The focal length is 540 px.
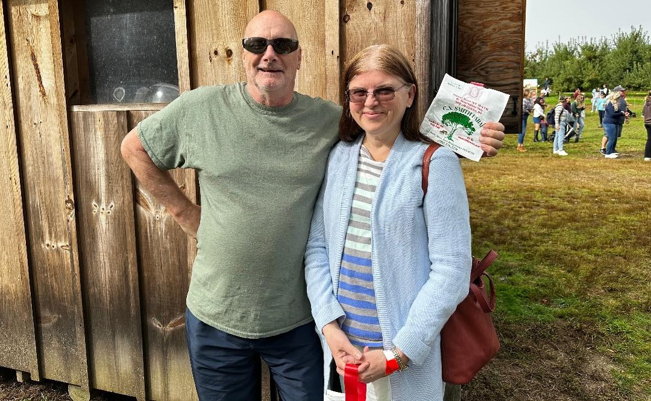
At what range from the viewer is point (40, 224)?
3131mm

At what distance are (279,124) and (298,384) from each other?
994 millimetres

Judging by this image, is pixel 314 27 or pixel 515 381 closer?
pixel 314 27

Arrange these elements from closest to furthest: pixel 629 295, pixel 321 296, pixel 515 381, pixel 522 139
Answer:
pixel 321 296 < pixel 515 381 < pixel 629 295 < pixel 522 139

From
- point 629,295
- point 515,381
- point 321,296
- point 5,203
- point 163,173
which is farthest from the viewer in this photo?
point 629,295

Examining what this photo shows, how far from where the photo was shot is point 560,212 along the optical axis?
860 centimetres

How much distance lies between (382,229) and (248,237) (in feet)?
1.75

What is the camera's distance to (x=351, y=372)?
1.65 m

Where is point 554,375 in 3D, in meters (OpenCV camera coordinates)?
(1.64, 1.25, 3.84)

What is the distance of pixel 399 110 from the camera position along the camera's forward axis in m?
1.71

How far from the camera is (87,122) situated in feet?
9.47

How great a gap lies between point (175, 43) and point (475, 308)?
78.9 inches

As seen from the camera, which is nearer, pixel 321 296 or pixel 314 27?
pixel 321 296

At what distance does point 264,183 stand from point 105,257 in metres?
1.53

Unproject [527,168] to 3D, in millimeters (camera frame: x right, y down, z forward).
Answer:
(5109, -815, 13586)

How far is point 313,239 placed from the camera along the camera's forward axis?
1.93 meters

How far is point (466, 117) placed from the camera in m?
1.80

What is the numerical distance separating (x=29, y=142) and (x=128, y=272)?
3.02 ft

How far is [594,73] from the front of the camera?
35906mm

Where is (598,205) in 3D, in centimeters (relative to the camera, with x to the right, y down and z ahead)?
(456, 8, 899)

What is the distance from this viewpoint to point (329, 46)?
244 cm

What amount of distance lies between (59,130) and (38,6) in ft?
2.14

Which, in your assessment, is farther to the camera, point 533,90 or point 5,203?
point 533,90
